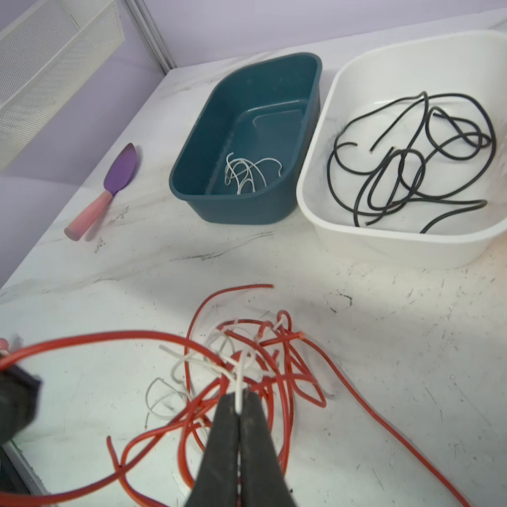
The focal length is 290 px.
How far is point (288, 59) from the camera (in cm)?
39.8
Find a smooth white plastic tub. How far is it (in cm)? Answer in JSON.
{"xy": [473, 64], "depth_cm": 29.5}
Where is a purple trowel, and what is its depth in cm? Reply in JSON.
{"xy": [124, 164], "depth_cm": 53.8}
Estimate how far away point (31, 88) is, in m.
0.398
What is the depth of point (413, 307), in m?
0.239
